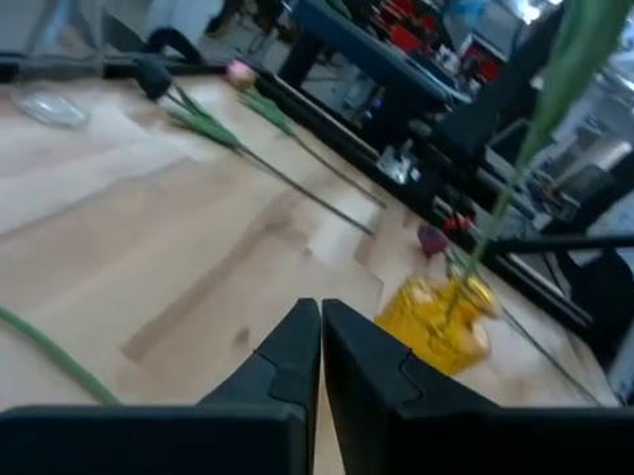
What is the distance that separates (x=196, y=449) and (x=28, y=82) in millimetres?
366

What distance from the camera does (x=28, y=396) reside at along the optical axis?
170 mm

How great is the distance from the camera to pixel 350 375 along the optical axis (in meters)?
0.076

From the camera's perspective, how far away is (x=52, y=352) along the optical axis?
189 mm

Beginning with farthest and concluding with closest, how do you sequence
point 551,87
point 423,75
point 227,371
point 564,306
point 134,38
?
point 134,38 → point 423,75 → point 564,306 → point 227,371 → point 551,87

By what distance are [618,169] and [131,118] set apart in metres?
5.736

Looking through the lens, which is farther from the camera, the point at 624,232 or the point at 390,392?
the point at 624,232

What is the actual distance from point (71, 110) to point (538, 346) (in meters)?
0.588

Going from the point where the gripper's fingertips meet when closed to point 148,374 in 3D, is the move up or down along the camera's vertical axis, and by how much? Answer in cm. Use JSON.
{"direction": "down", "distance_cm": 5.0}

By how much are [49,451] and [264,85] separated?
71.9 centimetres

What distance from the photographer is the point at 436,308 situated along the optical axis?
11.70 inches

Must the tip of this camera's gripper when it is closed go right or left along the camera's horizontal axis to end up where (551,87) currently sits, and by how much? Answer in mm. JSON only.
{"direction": "right", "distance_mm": 114}

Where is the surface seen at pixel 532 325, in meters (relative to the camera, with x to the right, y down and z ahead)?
(0.300, 0.123, 0.620)

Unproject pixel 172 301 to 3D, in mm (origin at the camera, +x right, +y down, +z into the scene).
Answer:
(-90, 40, 259)

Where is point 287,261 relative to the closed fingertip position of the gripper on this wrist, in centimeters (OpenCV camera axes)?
(-2.8, 0.1, 26.1)

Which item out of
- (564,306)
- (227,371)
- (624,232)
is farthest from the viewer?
(564,306)

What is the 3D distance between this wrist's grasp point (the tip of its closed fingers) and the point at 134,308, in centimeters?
16.8

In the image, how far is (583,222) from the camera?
5070 mm

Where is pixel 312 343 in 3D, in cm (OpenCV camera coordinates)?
(-0.1, 1.9, 7.8)

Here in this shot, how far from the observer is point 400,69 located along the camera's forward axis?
963mm

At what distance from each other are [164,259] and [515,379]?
38.3 cm

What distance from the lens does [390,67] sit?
3.175 feet

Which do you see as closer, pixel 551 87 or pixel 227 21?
pixel 551 87

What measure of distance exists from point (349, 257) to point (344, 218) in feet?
0.260

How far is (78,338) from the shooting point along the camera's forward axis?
0.203 m

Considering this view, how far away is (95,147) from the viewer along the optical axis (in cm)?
32.9
